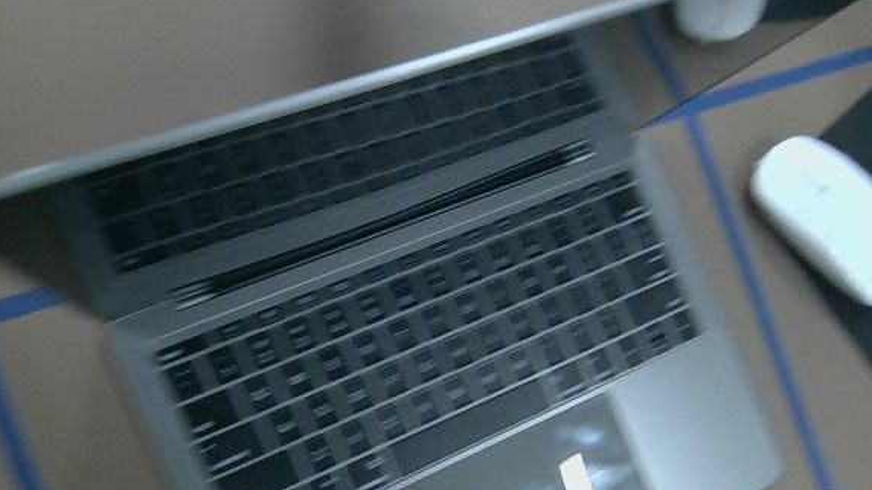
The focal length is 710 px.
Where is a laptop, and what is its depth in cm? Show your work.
Position in the image: (436, 380)
Endpoints: (159, 460), (664, 185)
Span in the image = √((664 − 159)² + (460 − 185)²) = 575 px
True span ≈ 30.7 cm
Distance = focal length × true span ÷ span in the image = 710 × 30.7 ÷ 575 = 37.9 cm
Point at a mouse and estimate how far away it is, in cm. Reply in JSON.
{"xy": [813, 193], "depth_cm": 41.2}
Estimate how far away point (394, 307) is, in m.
0.359
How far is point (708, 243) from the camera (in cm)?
41.5
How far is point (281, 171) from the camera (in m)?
0.295
